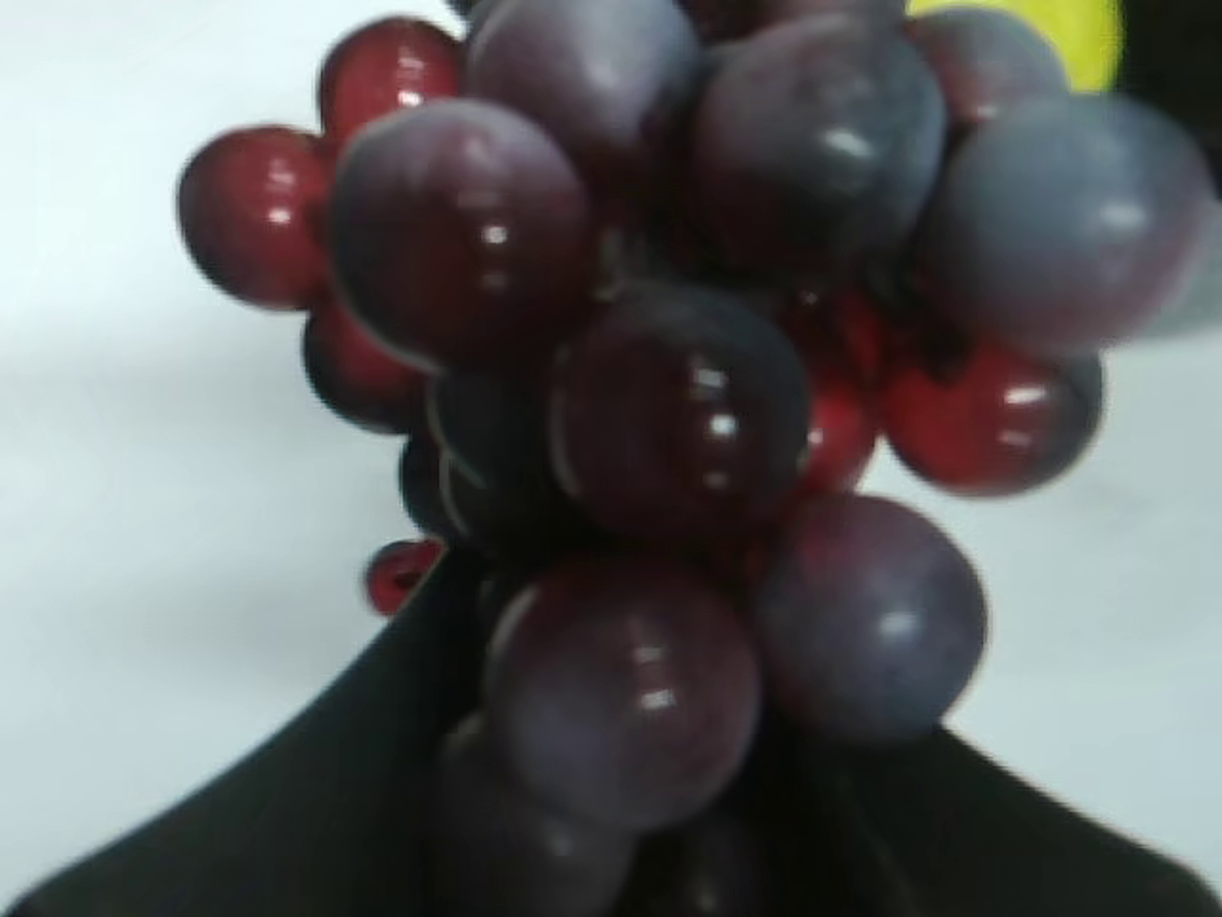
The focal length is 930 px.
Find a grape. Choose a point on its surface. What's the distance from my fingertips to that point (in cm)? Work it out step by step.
Where the fingertips would meet: pixel (606, 620), depth: about 12.1 cm
Grape: pixel (621, 686), depth: about 7.0 cm
Forward = object depth - fingertip depth = 7.0 - 12.1 = -5.1 cm
Right of the fingertips: about 0.2 cm
Down from the fingertips: about -0.6 cm
Straight-line distance = sqrt(forward^2 + right^2 + down^2) = sqrt((-5.1)^2 + 0.2^2 + (-0.6)^2) = 5.1 cm
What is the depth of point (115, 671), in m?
0.26
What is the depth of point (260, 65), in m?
0.22
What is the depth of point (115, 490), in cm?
24.9
